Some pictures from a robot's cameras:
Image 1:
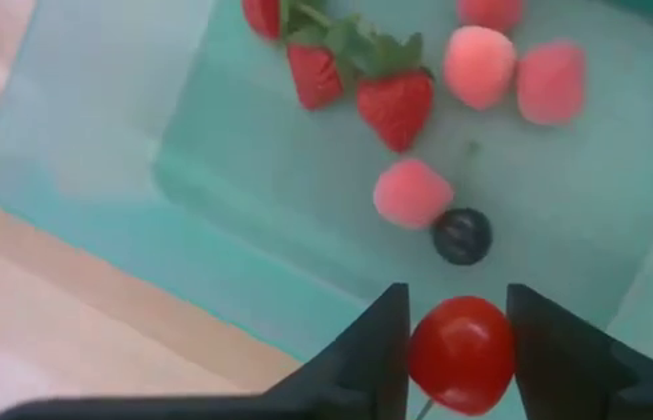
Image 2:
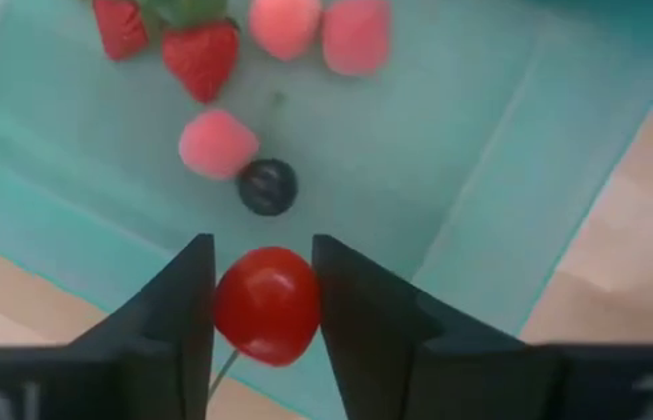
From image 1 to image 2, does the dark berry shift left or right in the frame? left
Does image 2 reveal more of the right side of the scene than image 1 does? yes
